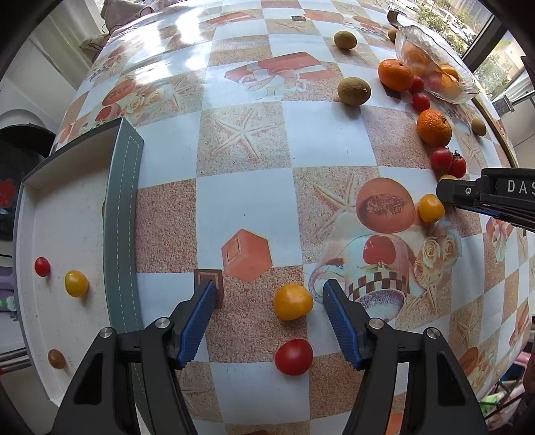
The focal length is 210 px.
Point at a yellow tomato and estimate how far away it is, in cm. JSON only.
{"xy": [292, 302], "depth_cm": 10.5}
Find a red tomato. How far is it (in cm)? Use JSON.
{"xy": [294, 355], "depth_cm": 10.0}
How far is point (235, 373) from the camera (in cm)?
11.3
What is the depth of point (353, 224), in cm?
12.8
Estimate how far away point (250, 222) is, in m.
0.129
